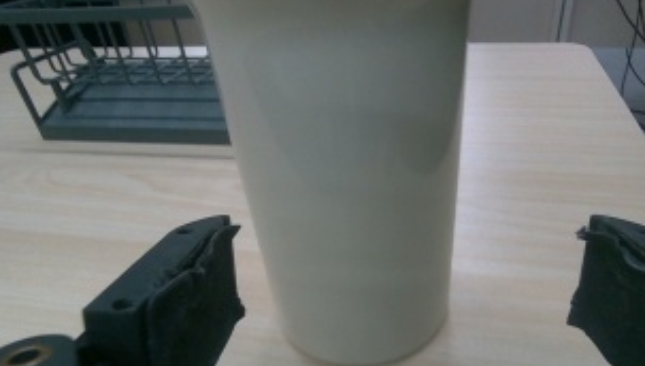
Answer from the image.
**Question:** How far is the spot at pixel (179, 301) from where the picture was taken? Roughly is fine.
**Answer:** 76 mm

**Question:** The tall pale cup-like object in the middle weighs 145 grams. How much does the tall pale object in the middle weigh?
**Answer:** It weighs 145 grams.

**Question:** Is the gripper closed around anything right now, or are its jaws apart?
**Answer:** The gripper's jaws are open, spread wide apart.

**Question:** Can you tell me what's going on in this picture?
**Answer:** A robot gripper is positioned at a pale tabletop with a tall, whitish, cup-like object between its two dark fingers and a dark wire rack behind it to the left.

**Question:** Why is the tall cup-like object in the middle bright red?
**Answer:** It isn't red; it's a plain off-white or pale grey.

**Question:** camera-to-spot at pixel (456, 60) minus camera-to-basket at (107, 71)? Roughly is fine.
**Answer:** -336 mm

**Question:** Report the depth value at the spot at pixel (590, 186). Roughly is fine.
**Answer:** 271 mm

